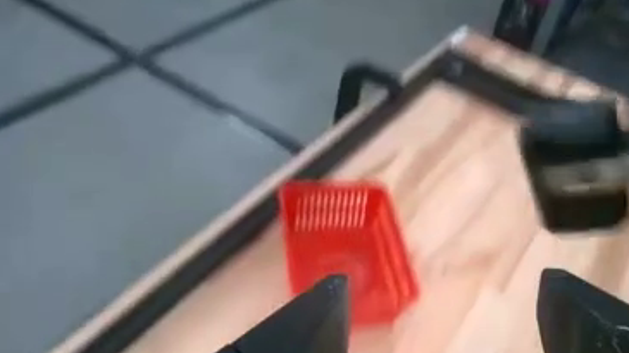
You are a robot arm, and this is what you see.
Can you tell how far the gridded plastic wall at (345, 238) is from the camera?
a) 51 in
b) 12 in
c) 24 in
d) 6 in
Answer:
c
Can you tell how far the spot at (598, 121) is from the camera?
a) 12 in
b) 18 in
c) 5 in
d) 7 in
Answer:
d
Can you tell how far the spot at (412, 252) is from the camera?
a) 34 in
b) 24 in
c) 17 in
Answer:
b
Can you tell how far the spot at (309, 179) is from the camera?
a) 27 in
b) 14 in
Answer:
a
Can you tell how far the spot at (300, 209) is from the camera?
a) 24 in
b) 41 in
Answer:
a
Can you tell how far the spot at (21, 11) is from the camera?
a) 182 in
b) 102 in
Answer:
b
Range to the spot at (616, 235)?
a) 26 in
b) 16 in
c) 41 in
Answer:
a
